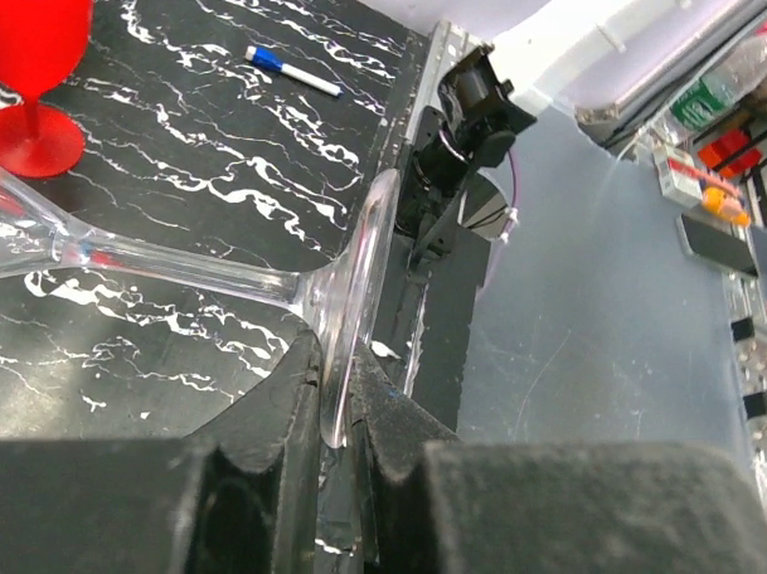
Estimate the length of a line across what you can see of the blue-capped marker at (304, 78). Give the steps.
Physical size ≈ 10.9 cm
Edges: (247, 50), (338, 95)
Size in pixels = √((338 − 247)² + (95 − 50)²) = 102 px
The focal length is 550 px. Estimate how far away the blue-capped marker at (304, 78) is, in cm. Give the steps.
Distance = focal length × physical size ÷ size in pixels = 550 × 10.9 ÷ 102 = 58.8 cm
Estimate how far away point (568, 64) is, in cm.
45.2
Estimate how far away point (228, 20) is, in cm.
59.7
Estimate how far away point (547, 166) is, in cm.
71.2
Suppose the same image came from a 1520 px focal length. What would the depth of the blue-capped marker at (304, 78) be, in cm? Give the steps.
Distance = focal length × physical size ÷ size in pixels = 1520 × 10.9 ÷ 102 = 162.4 cm
